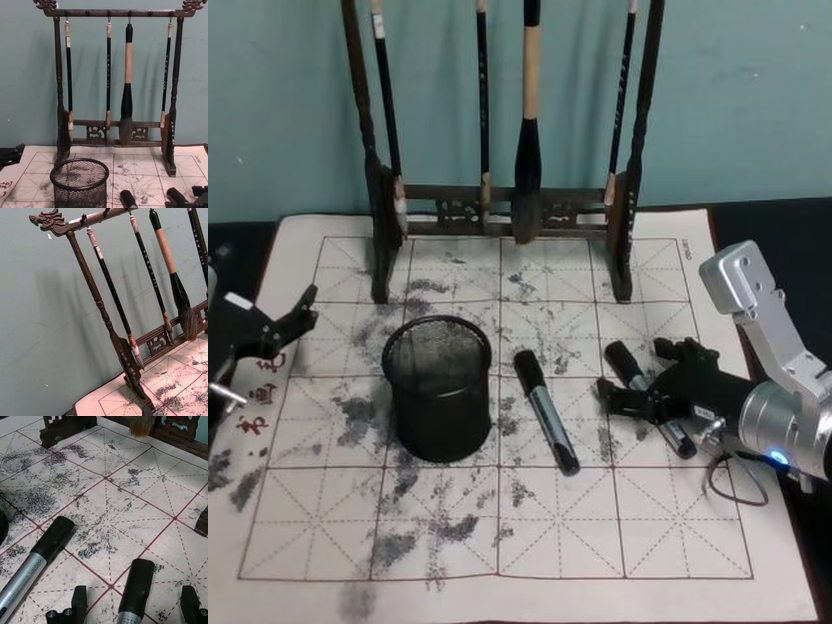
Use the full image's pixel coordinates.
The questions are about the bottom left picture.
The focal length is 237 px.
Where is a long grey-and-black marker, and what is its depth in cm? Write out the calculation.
Location: (17, 587)
Edges: (4, 587), (21, 600)
Size in pixels = √((21 − 4)² + (600 − 587)²) = 21 px
True size ≈ 1.6 cm
Distance from the camera = focal length × true size / size in pixels = 237 × 1.6 / 21 = 18.1 cm
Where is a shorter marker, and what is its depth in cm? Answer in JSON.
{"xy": [134, 599], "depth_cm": 17.1}
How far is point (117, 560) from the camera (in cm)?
21.3
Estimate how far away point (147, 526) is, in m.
0.240
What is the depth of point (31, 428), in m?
0.379
